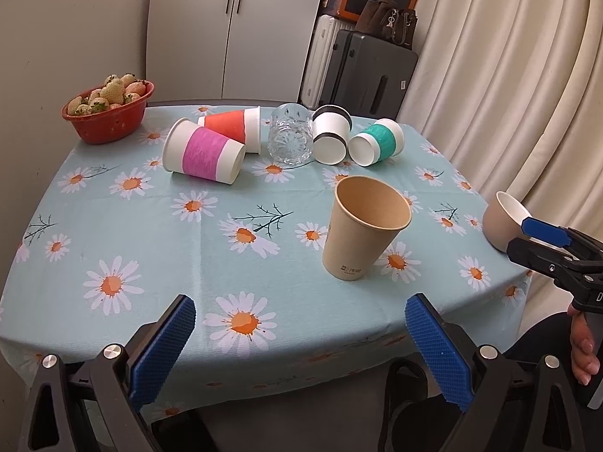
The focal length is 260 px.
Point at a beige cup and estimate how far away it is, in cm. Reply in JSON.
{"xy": [370, 211], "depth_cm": 25.7}
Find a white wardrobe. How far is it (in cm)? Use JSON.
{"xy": [233, 8], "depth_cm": 108.1}
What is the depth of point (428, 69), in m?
1.051
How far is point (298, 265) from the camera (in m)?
0.265
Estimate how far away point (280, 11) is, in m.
1.162
